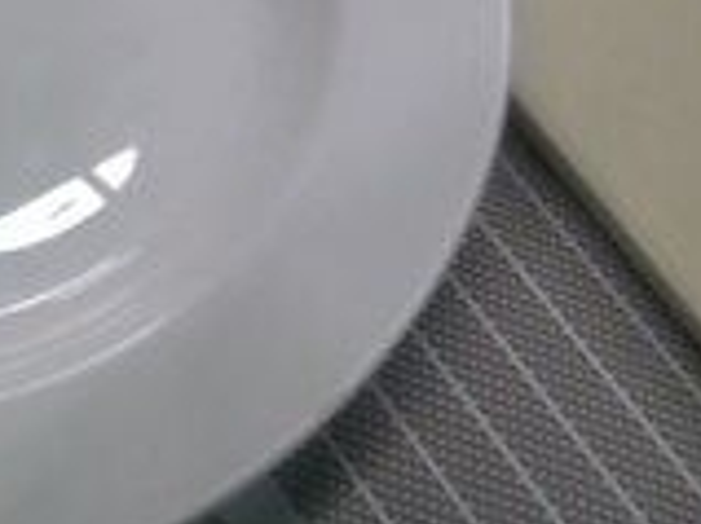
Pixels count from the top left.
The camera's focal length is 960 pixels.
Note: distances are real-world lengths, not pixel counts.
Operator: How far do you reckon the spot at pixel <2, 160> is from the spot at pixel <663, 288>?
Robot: Roughly 129 millimetres.
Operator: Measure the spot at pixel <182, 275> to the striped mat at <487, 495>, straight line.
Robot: Estimated: 67 millimetres.
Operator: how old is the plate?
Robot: can't tell from a photo
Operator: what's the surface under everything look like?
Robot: dark woven texture with light stripes
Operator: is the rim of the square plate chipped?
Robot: the plate is round, no chip visible
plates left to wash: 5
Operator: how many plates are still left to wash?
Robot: There are 5 plates left to wash.
